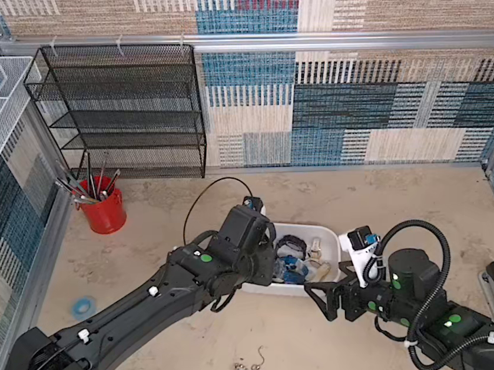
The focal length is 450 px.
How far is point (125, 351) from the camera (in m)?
0.494
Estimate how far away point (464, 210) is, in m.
1.145
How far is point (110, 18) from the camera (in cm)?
92.4
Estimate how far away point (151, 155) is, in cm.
120.9
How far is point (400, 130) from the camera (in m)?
1.188
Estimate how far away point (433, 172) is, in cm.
124.1
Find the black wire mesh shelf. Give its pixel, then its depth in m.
(123, 107), 1.109 m
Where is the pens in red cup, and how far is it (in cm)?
(93, 193), 106.6 cm
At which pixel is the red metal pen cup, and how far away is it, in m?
(106, 215), 1.066 m
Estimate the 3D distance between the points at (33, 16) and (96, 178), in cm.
36.1
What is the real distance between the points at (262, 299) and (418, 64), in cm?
64.8
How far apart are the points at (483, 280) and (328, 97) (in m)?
0.557
